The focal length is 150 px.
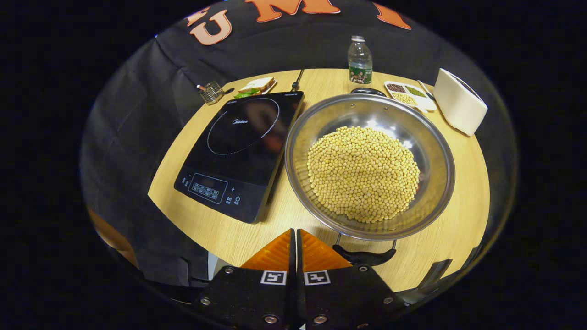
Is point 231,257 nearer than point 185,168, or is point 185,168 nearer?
point 231,257

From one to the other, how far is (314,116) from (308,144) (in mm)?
49

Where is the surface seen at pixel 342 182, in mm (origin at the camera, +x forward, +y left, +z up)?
(191, -65, -21)

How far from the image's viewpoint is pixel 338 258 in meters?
0.080

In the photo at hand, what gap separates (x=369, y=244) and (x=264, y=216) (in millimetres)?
160

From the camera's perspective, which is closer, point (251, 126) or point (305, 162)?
point (305, 162)

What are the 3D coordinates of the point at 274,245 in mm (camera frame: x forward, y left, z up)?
(102, 16, -70)

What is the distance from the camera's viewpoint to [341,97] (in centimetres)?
19.9

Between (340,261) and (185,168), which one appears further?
(185,168)

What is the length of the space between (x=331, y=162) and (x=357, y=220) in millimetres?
98

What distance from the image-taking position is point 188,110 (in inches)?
24.02

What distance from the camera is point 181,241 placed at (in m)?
0.540

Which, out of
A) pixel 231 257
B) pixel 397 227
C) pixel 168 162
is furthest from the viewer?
pixel 168 162

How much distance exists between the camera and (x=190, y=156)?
0.253 meters

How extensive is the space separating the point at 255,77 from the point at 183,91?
43.8 centimetres

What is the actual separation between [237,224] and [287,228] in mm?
85

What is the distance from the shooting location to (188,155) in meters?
0.257

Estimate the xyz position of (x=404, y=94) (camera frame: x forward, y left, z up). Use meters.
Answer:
(0.246, -0.280, 0.212)

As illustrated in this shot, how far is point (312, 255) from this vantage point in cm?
8.8

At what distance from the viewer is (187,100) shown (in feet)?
1.863

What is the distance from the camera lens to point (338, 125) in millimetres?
227

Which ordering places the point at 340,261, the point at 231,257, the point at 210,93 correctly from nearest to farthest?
the point at 340,261, the point at 231,257, the point at 210,93

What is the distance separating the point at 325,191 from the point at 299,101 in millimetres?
197
